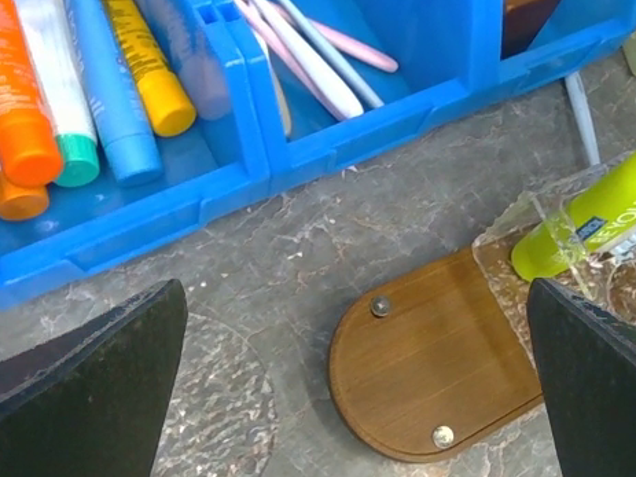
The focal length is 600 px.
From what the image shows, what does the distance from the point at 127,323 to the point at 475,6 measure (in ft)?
0.972

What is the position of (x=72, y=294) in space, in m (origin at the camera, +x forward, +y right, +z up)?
(0.345, -0.137, -0.031)

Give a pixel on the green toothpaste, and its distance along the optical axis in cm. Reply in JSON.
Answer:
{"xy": [624, 198], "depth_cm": 25.4}

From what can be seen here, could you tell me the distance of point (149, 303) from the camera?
12.7cm

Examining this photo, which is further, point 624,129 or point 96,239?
point 624,129

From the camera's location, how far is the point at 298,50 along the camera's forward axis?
0.383 meters

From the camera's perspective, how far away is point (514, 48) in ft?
1.387

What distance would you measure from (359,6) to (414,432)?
12.16 inches

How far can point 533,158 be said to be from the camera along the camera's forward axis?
16.75 inches

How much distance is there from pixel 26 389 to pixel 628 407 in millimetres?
89

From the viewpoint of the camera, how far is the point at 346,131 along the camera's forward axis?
1.137 feet

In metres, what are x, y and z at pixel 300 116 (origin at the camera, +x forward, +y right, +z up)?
(0.405, -0.011, 0.083)

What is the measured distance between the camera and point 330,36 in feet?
1.373

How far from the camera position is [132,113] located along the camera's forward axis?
0.349 meters

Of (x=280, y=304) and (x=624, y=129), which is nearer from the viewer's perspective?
(x=280, y=304)

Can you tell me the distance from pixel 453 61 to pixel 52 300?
0.911ft

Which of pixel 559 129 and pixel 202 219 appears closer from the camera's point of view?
pixel 202 219

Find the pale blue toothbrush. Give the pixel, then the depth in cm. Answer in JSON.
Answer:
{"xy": [583, 123], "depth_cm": 42.9}

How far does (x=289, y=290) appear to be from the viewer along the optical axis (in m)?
0.364
